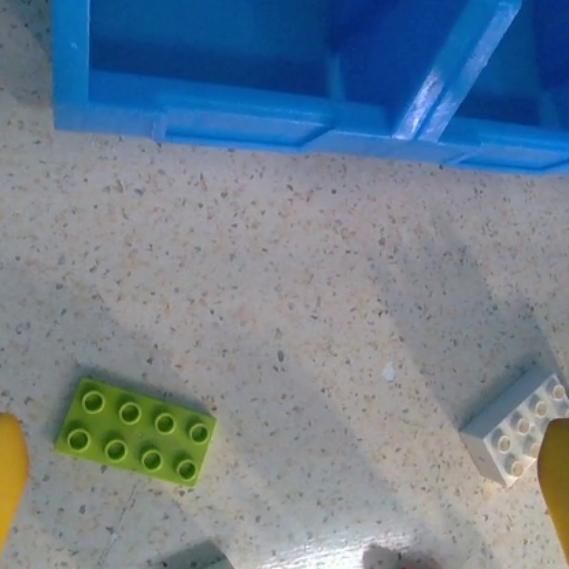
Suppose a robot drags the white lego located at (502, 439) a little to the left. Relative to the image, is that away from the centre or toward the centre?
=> Toward the centre
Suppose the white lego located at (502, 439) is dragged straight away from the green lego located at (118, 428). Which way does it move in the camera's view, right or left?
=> Right
